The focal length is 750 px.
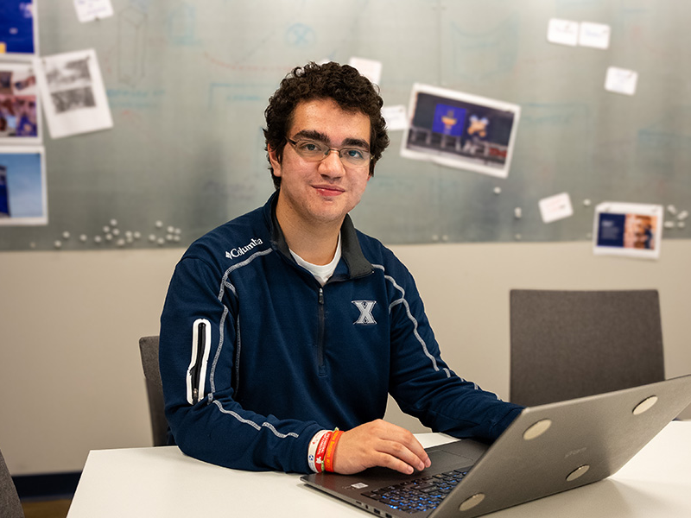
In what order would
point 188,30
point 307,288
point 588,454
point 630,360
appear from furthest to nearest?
point 188,30 > point 630,360 > point 307,288 > point 588,454

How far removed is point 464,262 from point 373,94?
1566 millimetres

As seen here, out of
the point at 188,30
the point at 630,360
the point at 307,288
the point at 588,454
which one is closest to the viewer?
the point at 588,454

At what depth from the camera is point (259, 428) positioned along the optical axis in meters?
1.18

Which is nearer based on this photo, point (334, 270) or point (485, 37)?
point (334, 270)

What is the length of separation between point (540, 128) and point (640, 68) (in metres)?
0.49

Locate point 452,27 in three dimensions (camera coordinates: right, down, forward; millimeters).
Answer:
(418, -908, 2911)

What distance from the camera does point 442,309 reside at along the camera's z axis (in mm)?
2990

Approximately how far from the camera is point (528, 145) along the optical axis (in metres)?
2.99

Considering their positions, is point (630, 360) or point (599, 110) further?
point (599, 110)

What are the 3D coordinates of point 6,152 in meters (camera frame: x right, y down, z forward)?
(-1.22, -0.38, 2.70)

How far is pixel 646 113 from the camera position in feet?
9.98

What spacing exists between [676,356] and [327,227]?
2199 mm

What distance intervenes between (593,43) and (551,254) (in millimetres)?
868

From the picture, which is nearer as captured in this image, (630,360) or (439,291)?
(630,360)

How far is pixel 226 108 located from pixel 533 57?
1.23 meters

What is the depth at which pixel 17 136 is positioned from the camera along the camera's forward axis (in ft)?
8.87

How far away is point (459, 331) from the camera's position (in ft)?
9.85

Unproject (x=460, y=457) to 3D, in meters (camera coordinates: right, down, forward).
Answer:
(0.19, 0.32, 1.20)

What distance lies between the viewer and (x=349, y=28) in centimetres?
286

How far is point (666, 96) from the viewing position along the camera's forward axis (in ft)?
9.99

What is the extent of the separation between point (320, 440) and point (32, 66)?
6.99ft

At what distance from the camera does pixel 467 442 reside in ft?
4.27
